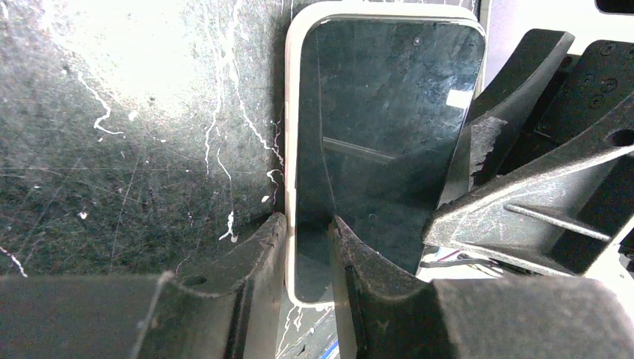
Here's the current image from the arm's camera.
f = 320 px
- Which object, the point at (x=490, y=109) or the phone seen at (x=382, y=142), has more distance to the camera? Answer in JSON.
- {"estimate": "point at (x=490, y=109)"}
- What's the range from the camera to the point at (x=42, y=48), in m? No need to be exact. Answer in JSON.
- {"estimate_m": 0.07}
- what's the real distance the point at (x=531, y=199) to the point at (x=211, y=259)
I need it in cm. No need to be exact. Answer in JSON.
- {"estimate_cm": 13}
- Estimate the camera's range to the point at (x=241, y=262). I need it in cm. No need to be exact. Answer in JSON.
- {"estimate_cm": 9}
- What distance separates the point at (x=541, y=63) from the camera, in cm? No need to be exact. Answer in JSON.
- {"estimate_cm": 16}
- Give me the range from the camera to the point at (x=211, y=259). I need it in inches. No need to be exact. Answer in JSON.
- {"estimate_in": 5}
